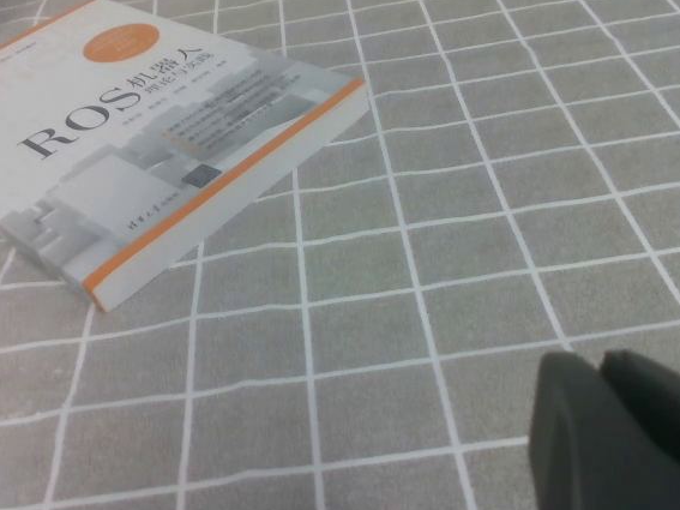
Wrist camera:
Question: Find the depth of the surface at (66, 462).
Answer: 25 centimeters

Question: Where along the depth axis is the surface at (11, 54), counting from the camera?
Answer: 45 centimeters

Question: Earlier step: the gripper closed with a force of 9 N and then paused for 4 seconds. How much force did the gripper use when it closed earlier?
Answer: It closed with a force of 9 N.

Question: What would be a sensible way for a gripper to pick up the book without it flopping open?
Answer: Grip it firmly across its thickness at the spine so the covers and pages stay pressed together.

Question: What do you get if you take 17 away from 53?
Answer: It's 36.

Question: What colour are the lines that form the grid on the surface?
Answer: The grid lines are white.

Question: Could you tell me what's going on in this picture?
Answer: A paperback with Chinese text and "ROS" on its cover lies on a grey surface with a white grid pattern, while a dark, blurry object pokes in at the lower right corner.

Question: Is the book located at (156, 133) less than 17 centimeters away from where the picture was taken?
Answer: No

